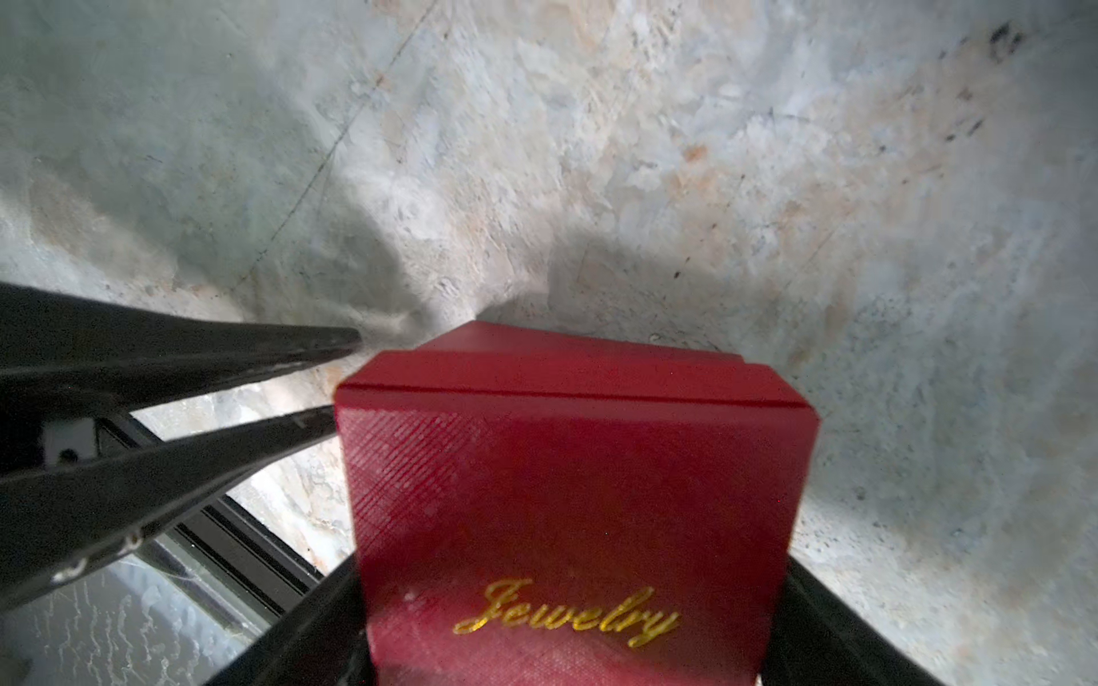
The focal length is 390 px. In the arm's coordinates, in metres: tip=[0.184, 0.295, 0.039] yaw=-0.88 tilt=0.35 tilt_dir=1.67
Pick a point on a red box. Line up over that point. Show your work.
Red box: pixel (576, 493)
Where the gripper would land: (561, 559)
Offset right in the image ≈ 0.007 m
Offset up in the image ≈ 0.028 m
Image right, in the arm's axes = (cos(yaw), sin(yaw)) = (cos(-0.88), sin(-0.88)) = (0.637, -0.771)
Image up, in the arm's axes = (-sin(yaw), cos(yaw)) = (0.771, 0.637)
Move = offset right × image right + offset up × image up = 0.007 × (0.637, -0.771) + 0.028 × (0.771, 0.637) = (0.026, 0.012) m
Goal = tip + move = (0.184, 0.295) + (0.026, 0.012) = (0.210, 0.307) m
Distance to move = √(0.026² + 0.012²) = 0.029 m
Already lined up (within 0.02 m)? 0.029 ≥ 0.02, so no
